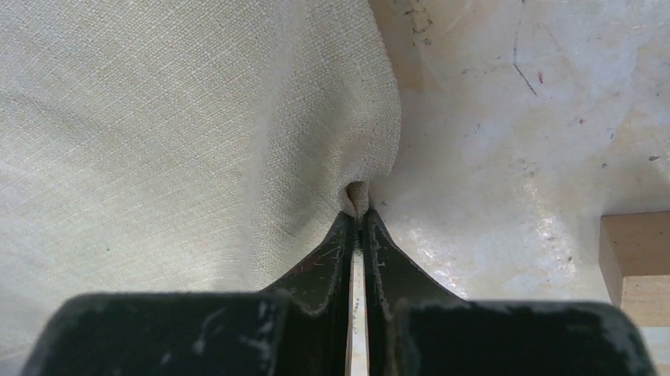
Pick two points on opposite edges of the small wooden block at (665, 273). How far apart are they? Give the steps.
True span: about 3.5 cm
Edge pixels: (665, 212), (665, 326)
Span in the image = 326 - 212 = 114 px
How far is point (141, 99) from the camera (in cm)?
13.8
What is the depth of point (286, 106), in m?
0.126
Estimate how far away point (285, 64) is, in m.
0.118
